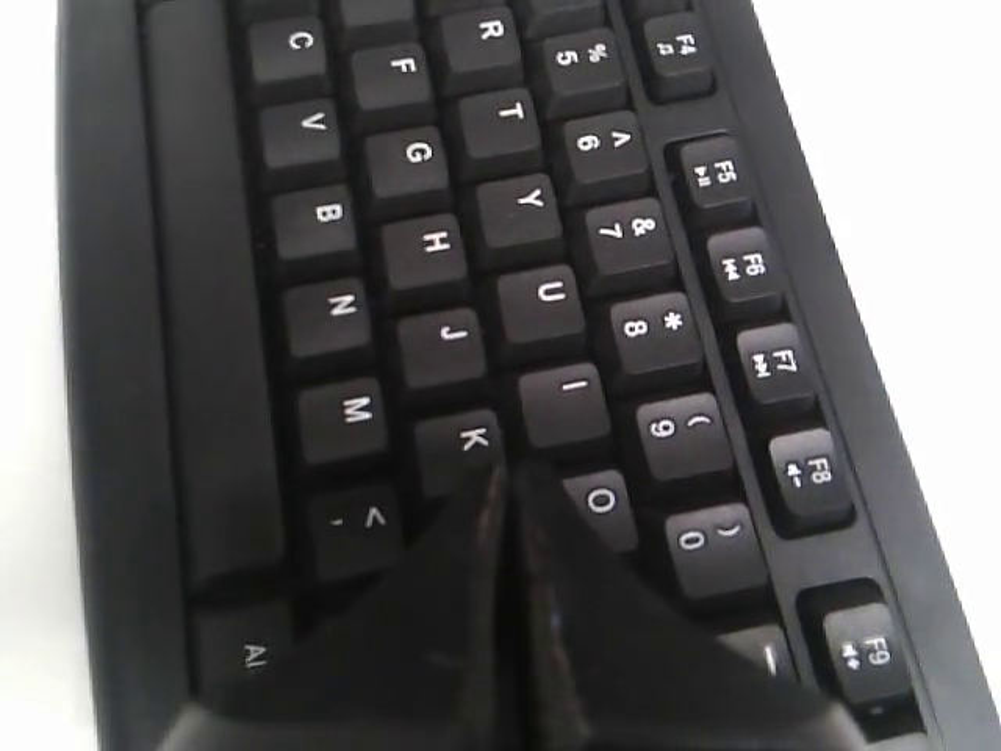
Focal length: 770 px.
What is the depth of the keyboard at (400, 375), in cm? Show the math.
Actual span: about 14.5 cm
Edge pixels: (71, 375), (878, 375)
Span in the image = 878 - 71 = 807 px
Distance from the camera = focal length * actual span / span in the image = 770 * 14.5 / 807 = 13.8 cm
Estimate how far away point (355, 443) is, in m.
0.13
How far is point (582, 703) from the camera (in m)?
0.06
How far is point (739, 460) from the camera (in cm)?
13.3
